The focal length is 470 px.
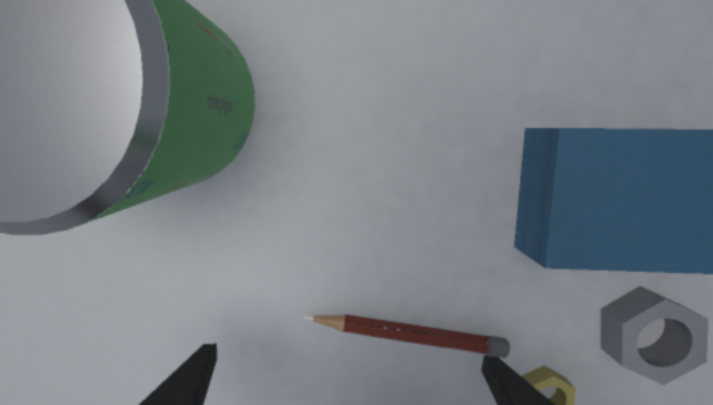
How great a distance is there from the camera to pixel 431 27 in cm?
20.2

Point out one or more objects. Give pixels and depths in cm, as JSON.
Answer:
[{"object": "nut", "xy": [554, 379], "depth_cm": 21.5}, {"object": "pencil", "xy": [415, 333], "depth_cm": 21.3}, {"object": "can", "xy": [39, 68], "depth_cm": 9.4}, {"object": "block", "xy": [637, 199], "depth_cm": 18.1}]

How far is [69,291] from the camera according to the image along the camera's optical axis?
0.700 ft

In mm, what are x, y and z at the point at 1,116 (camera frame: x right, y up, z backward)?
(-77, 19, -95)

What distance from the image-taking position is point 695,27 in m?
0.205

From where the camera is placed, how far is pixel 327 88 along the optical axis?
0.204 m

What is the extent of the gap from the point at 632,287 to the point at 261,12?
19.8cm

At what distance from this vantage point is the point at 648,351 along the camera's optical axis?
0.222 metres

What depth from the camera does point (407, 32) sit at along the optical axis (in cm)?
20.1

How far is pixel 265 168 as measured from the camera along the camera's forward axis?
0.208 meters

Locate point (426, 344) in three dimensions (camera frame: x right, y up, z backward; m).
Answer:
(0.030, -0.063, -0.214)

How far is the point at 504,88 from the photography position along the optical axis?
20.6 cm
